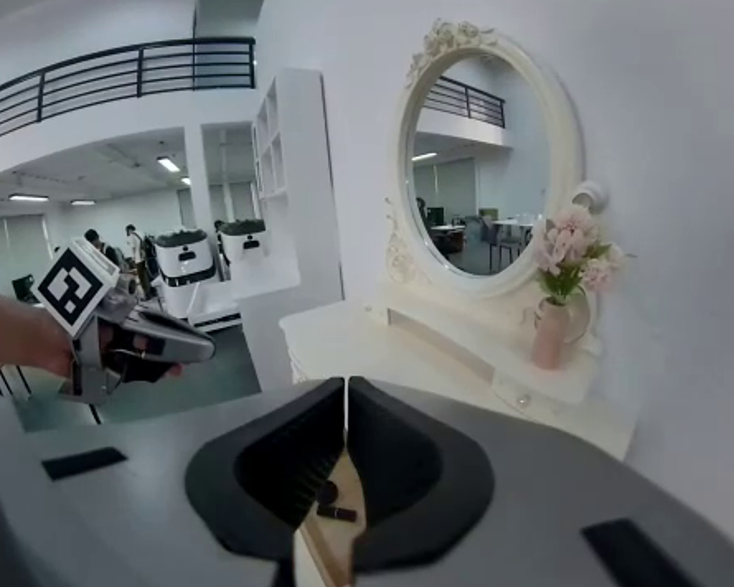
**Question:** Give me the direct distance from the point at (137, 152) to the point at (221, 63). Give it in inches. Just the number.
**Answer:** 76.7

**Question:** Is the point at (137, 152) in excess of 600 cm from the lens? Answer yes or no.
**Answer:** No.

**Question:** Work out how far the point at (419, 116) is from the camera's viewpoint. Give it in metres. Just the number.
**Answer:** 0.609

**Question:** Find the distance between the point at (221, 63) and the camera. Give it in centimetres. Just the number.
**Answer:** 221.4

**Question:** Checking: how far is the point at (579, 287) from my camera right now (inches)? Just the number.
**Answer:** 14.0

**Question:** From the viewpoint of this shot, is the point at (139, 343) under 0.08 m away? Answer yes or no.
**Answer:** No.

